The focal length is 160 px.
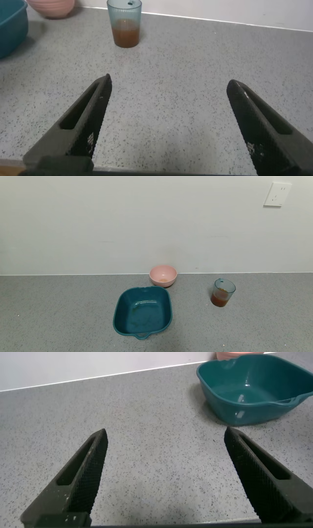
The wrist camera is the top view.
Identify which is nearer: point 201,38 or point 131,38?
point 131,38

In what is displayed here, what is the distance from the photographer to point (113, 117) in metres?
0.289

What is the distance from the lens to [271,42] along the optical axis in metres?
0.533

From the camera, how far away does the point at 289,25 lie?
61.3 cm

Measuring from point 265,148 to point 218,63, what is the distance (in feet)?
1.251

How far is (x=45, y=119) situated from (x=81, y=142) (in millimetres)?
256

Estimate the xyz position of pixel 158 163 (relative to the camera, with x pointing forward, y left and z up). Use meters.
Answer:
(0.241, -0.005, -0.113)

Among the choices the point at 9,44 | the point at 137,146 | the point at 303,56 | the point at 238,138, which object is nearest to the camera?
the point at 137,146

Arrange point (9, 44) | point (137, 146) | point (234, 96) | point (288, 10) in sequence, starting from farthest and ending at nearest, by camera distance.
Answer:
1. point (288, 10)
2. point (9, 44)
3. point (137, 146)
4. point (234, 96)

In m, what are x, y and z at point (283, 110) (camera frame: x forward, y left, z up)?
(0.334, -0.272, -0.045)

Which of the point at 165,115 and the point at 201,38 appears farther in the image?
the point at 201,38

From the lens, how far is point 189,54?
44.5 centimetres

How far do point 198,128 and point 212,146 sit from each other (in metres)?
0.039

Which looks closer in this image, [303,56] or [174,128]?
[174,128]

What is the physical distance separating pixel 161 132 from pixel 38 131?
207mm

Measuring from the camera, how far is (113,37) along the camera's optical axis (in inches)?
16.95

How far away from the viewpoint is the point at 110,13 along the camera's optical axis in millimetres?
378

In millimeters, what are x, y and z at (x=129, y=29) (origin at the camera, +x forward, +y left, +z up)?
(398, 67, 153)

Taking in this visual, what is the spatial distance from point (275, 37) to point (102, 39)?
598mm

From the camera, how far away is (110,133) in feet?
0.879

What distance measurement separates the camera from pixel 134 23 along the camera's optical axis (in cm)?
39.4

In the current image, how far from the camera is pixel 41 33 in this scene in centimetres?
46.1

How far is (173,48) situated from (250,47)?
0.252m
